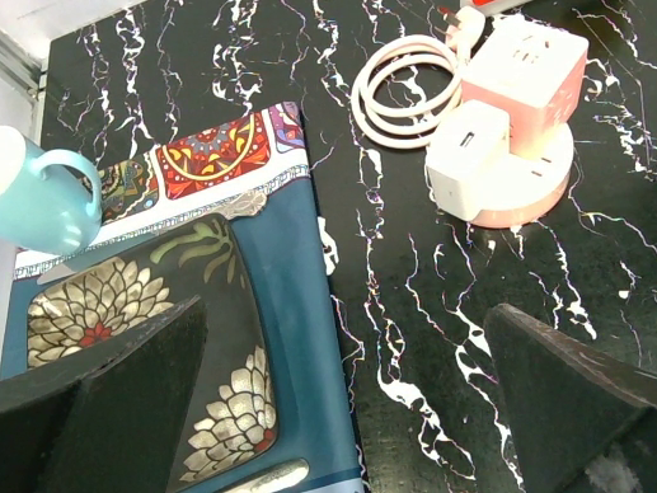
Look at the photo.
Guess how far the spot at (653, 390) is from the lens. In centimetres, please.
8.0 centimetres
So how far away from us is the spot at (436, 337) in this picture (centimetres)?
33.7 centimetres
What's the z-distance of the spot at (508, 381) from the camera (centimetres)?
12.8 centimetres
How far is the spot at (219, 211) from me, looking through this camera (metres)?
0.434 metres
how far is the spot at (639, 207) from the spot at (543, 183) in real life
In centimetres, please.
7.1 centimetres
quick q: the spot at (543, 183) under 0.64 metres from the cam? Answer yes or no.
yes
